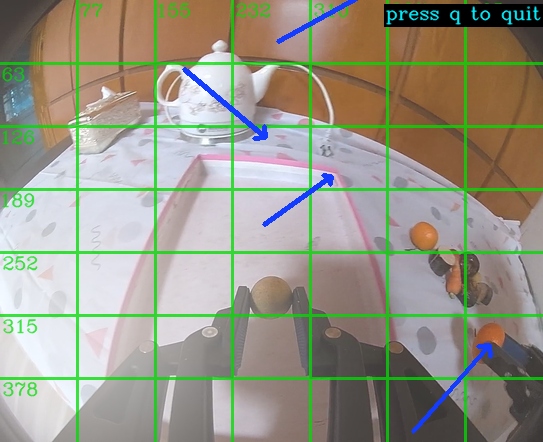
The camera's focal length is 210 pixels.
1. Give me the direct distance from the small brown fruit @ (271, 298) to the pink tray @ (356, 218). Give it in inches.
Roughly 5.6 in.
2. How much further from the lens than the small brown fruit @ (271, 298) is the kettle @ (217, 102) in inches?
Roughly 6.9 in.
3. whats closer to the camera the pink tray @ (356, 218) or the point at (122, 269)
The point at (122, 269).
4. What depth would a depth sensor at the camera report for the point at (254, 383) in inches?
Roughly 4.5 in.
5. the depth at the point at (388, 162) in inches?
Roughly 15.1 in.
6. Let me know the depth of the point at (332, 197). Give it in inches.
Roughly 10.2 in.
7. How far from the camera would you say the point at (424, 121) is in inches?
Roughly 13.0 in.
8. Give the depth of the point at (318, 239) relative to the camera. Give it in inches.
Roughly 8.2 in.
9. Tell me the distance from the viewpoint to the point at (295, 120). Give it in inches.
Roughly 15.7 in.
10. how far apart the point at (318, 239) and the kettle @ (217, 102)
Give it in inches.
Roughly 10.5 in.
